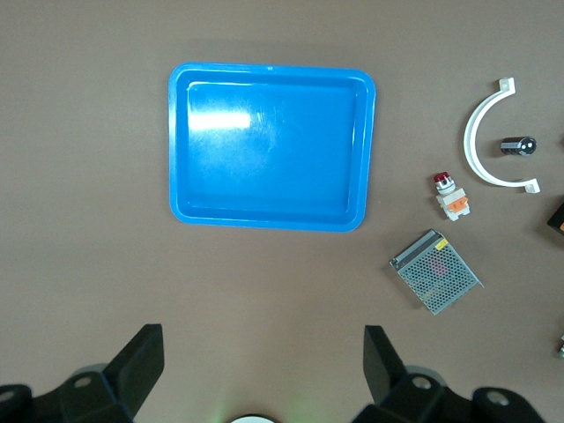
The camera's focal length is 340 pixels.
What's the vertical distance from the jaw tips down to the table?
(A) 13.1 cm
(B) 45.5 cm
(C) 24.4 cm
B
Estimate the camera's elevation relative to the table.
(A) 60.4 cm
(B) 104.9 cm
A
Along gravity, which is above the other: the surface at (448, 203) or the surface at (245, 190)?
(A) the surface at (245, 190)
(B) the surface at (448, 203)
B
